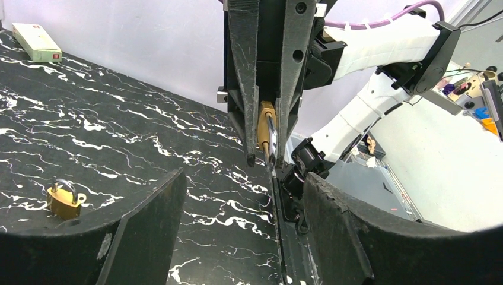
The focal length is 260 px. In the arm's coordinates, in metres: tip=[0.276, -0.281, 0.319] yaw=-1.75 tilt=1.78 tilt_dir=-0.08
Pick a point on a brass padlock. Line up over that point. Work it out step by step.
Brass padlock: pixel (63, 202)
Where the gripper would land: below the image
Error right in the image ≈ -0.155 m
Error up in the image ≈ 0.124 m
Image right, in the arm's axes = (cos(yaw), sin(yaw)) = (cos(-1.75), sin(-1.75)) = (-0.178, -0.984)
Image up, in the arm's axes = (-sin(yaw), cos(yaw)) = (0.984, -0.178)
Move = error right × image right + error up × image up = -0.155 × (-0.178, -0.984) + 0.124 × (0.984, -0.178) = (0.150, 0.130) m
Target = tip + move = (0.276, -0.281) + (0.150, 0.130) = (0.426, -0.151) m
Length of the move = √(0.150² + 0.130²) = 0.198 m
Lined up to begin with (within 0.02 m)? 0.198 ≥ 0.02, so no
